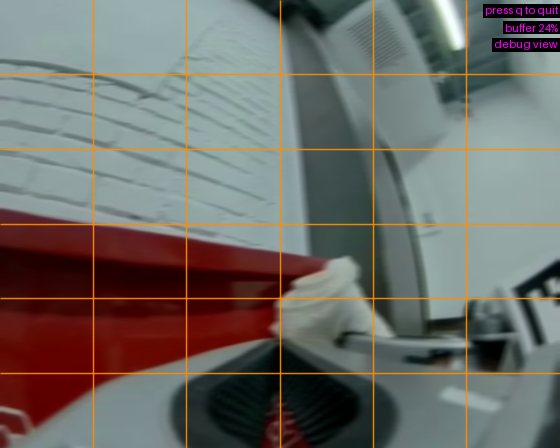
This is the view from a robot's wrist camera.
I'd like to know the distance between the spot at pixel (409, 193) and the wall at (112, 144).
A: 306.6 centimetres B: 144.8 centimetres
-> A
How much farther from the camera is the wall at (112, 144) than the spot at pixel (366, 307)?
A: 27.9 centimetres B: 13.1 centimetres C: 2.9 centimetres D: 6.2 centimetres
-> B
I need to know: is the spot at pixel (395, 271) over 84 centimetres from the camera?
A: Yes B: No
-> B
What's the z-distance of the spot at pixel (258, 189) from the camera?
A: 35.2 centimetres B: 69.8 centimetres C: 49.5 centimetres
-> C
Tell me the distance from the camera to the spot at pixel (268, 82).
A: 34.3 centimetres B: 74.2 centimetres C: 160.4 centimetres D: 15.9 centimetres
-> B
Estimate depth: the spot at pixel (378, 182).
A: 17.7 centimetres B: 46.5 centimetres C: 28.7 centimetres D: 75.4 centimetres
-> B
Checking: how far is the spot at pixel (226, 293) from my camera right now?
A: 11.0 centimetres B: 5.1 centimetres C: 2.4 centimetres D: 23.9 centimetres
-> A
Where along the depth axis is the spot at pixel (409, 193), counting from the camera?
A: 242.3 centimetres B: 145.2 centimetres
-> A
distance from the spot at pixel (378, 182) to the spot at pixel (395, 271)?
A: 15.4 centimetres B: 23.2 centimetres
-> B
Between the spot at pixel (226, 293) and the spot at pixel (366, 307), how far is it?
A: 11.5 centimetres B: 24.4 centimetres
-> A
